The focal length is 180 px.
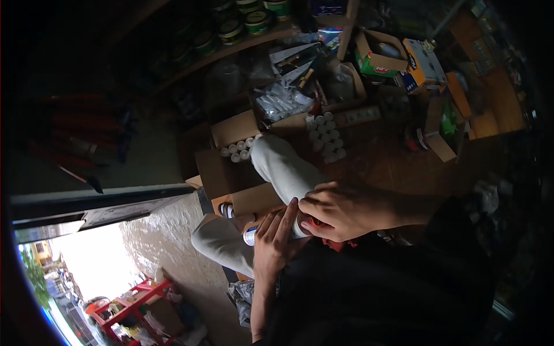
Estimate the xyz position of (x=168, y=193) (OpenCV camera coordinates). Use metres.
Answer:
(-0.650, 0.100, 0.874)

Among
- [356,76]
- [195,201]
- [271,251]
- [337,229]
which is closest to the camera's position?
[337,229]

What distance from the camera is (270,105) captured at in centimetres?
81.1

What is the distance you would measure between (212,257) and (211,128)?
626 mm

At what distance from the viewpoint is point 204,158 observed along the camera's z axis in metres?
0.79

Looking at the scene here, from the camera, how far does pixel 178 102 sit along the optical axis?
724 mm

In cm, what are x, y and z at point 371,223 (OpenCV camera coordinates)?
(12.4, 6.4, 21.3)

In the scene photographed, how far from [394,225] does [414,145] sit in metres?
0.95

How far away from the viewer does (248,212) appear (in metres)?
0.85

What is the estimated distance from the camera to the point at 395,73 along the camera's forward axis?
2.363 feet

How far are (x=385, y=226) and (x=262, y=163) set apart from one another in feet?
1.47

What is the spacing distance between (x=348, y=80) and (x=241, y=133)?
2.176 feet

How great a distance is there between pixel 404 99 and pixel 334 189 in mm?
1033

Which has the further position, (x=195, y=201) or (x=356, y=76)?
(x=195, y=201)

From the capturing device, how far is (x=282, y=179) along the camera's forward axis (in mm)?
554

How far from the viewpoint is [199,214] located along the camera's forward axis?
1160 millimetres

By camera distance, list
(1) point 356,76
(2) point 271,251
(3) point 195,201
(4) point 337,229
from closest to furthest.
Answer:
(4) point 337,229
(2) point 271,251
(1) point 356,76
(3) point 195,201

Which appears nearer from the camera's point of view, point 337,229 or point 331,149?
point 337,229

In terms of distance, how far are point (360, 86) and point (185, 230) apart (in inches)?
59.49

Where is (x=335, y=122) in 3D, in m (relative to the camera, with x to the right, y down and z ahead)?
(0.294, -0.291, 0.885)

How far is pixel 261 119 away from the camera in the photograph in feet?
2.75

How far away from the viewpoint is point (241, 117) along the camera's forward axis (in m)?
0.84
